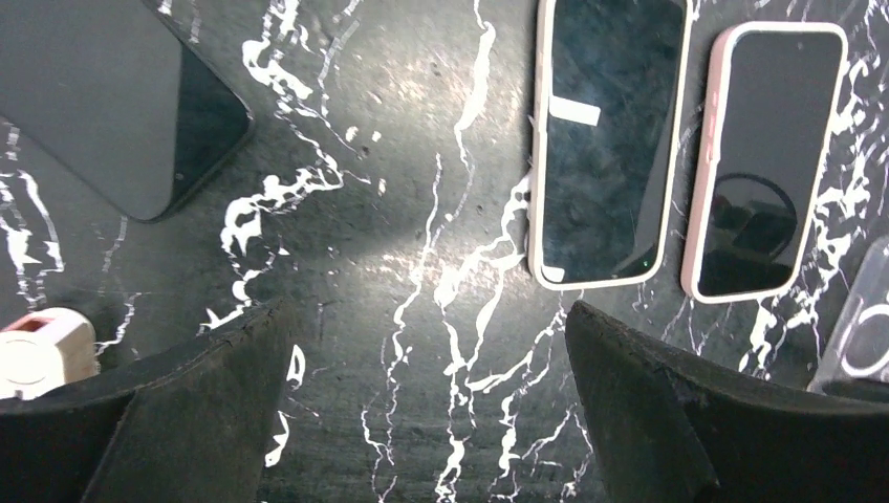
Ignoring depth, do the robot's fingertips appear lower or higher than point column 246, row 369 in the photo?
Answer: In the photo, the robot's fingertips appear higher than point column 246, row 369.
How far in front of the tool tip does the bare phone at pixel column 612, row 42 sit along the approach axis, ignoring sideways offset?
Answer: 5.2 inches ahead.
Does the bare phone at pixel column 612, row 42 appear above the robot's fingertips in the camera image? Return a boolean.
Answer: True.
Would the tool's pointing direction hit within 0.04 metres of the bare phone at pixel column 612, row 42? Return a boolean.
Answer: False
